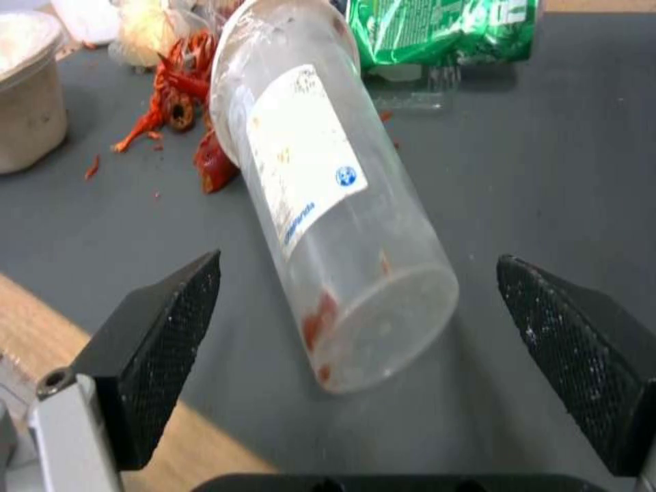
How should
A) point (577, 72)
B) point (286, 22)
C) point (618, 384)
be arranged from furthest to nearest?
1. point (577, 72)
2. point (286, 22)
3. point (618, 384)

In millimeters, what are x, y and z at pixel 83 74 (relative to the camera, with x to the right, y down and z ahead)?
(-333, -174, 439)

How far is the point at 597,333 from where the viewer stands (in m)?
0.08

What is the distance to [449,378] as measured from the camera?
0.14 metres

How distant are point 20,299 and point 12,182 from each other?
0.14 meters

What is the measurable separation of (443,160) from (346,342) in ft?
0.48

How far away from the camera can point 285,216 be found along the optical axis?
0.14 meters

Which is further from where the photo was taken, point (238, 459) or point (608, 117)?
point (608, 117)

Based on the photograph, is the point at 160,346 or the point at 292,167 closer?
the point at 160,346

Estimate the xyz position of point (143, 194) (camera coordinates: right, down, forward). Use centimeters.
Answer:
(-14.6, -3.1, 25.8)

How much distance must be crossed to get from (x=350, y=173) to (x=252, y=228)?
10.4 centimetres

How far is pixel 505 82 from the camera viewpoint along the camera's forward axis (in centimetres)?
27.4

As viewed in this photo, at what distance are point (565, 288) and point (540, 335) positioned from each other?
0.01m

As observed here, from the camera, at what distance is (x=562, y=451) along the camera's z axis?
120 millimetres

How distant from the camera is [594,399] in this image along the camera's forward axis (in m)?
0.08

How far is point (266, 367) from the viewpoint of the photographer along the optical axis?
0.16 m

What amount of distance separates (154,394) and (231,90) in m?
0.13

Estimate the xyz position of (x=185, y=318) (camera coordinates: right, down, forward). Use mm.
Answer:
(-42, 16, 96)

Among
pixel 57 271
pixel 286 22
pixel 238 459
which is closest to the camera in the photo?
pixel 238 459

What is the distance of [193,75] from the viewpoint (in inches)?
11.93

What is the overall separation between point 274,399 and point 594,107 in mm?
267

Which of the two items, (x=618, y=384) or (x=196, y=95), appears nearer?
(x=618, y=384)

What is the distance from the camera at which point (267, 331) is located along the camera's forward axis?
170 millimetres
